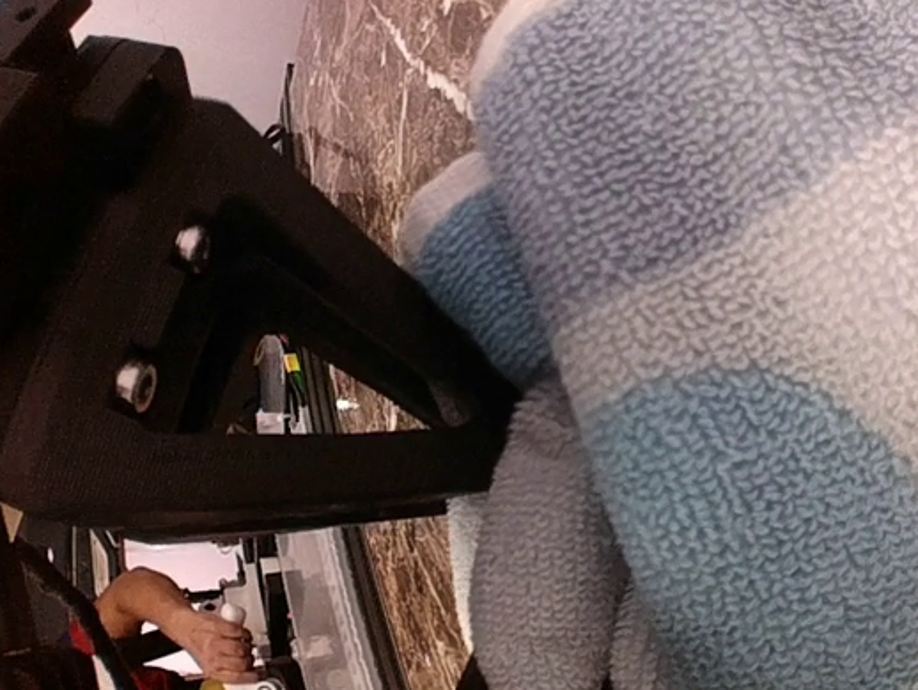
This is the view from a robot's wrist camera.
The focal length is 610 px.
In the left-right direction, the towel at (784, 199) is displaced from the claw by 1 in to the right.
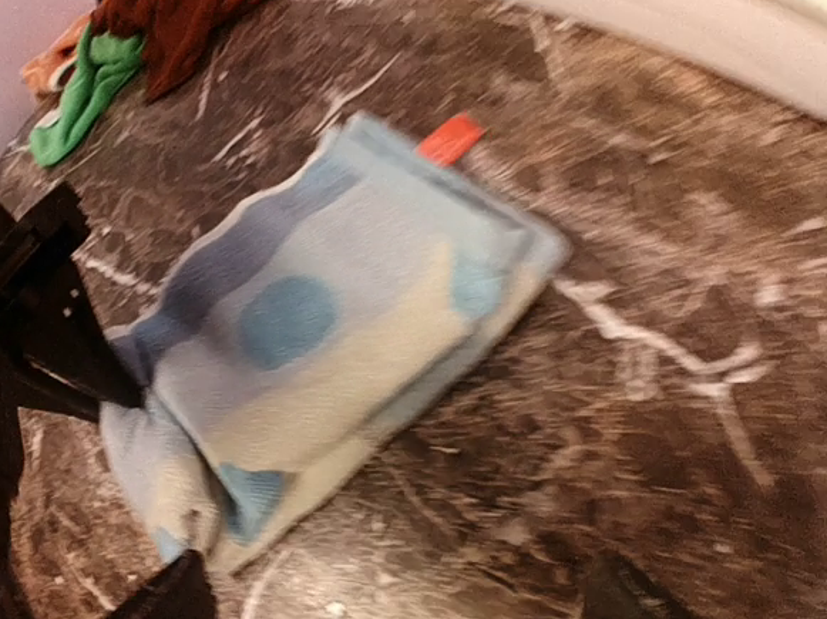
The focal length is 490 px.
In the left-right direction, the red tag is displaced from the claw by 1 in to the right.
